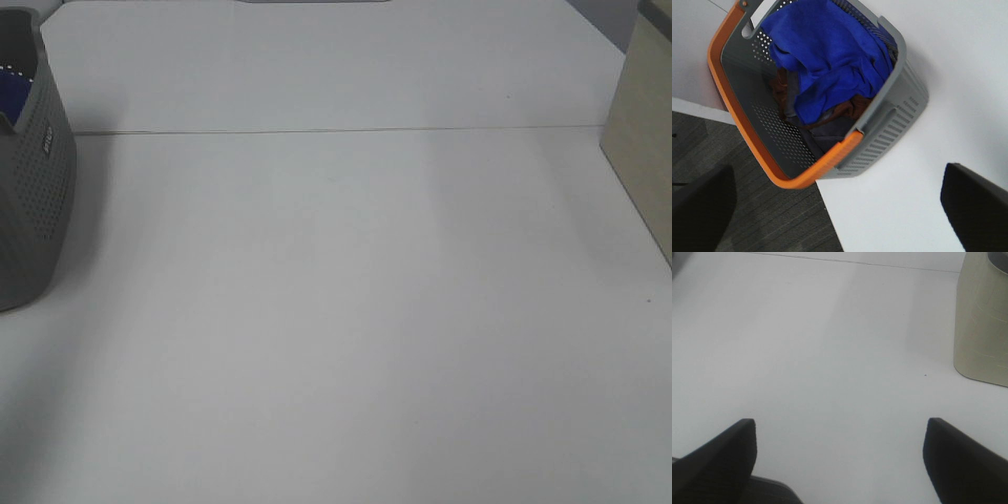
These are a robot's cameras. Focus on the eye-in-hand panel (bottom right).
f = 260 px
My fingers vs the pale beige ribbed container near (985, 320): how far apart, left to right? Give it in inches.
Approximately 8.0 in to the right.
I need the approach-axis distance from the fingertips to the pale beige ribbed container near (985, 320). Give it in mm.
254 mm in the pointing direction.
